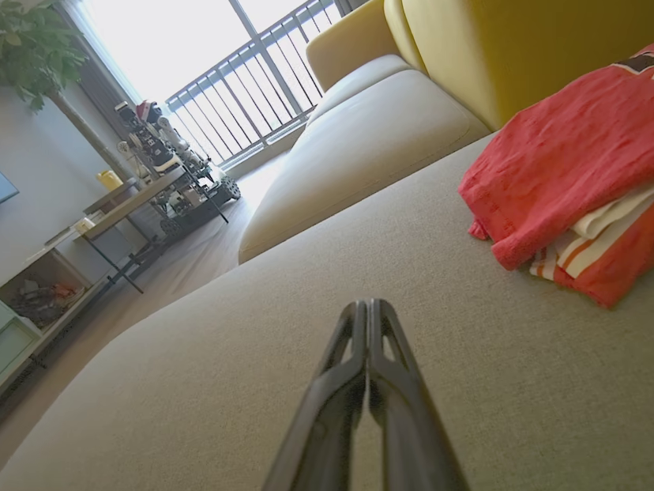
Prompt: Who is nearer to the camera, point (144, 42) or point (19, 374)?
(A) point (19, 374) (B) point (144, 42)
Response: A

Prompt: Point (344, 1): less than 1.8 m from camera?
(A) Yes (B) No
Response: B

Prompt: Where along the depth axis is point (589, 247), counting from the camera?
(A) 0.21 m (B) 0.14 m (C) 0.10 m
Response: A

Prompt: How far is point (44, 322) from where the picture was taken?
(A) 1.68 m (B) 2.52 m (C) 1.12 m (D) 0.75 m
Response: B

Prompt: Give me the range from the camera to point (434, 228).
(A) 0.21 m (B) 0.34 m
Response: B

